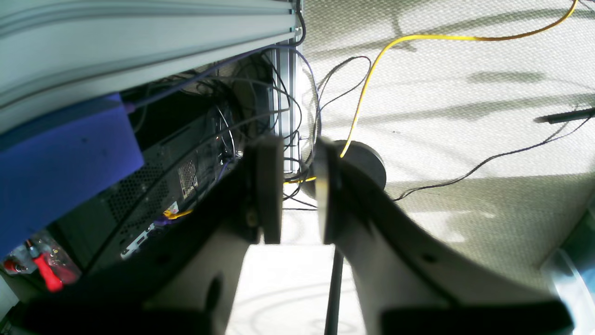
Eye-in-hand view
(1) Please tell me the depth of the spot at x=118, y=253 as seen from the camera. No need to be exact. Write numbers in words.
Solution: Forty-two centimetres
(2) What's the range from the camera to the spot at x=52, y=60? No need to be exact. Write numbers in words.
Solution: Thirteen centimetres
(3) How far is the spot at x=442, y=202 from where the picture was taken? No need to be exact. Write numbers in words.
Solution: Seventy-two centimetres
(4) Depth to the spot at x=272, y=26, please. No need to be exact. Write numbers in words.
Solution: Forty-one centimetres
(5) Which is further off, the spot at x=120, y=160 or the spot at x=61, y=125?
Solution: The spot at x=120, y=160
